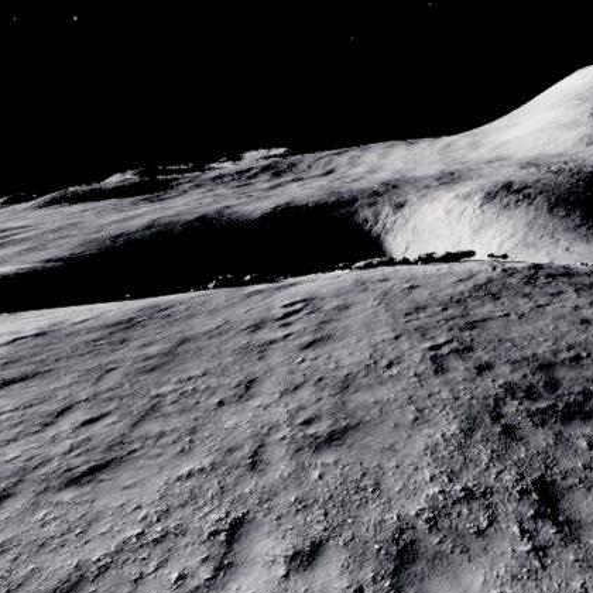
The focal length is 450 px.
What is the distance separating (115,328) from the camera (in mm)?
15645

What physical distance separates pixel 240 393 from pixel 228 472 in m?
2.55

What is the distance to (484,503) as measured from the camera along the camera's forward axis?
20.4 ft

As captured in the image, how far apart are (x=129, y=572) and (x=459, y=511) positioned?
164 inches

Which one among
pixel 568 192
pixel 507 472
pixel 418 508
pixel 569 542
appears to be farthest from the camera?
pixel 568 192

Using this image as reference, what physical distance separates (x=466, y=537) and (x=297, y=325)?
819 centimetres

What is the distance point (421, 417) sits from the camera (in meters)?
8.22

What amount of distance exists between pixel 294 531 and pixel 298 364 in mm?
4891

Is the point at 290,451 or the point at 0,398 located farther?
the point at 0,398

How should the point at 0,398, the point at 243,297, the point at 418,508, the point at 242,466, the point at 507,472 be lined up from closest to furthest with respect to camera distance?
the point at 418,508 < the point at 507,472 < the point at 242,466 < the point at 0,398 < the point at 243,297

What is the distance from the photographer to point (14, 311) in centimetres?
6249

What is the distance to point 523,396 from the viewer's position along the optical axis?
28.2ft

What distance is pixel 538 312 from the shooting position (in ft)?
41.0

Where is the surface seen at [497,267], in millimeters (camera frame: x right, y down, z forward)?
(7820, -1186, 17627)

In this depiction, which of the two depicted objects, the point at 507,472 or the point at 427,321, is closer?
the point at 507,472

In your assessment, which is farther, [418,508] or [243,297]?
[243,297]

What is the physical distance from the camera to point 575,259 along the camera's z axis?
55.6 m

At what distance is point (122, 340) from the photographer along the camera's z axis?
46.7 feet

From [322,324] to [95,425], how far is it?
21.1 ft

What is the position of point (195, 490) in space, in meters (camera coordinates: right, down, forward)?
(-1.52, 2.87, 7.10)

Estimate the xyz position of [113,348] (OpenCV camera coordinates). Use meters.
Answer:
(-5.48, 1.49, 13.70)

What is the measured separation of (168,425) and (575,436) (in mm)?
7026

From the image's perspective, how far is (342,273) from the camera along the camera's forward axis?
66.9ft
